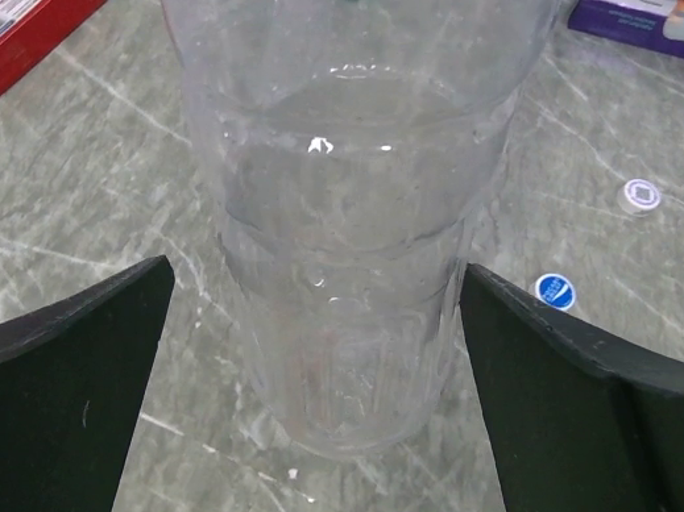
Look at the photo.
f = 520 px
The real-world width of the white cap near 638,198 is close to 3 centimetres.
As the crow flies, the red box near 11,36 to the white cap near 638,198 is 57 centimetres.
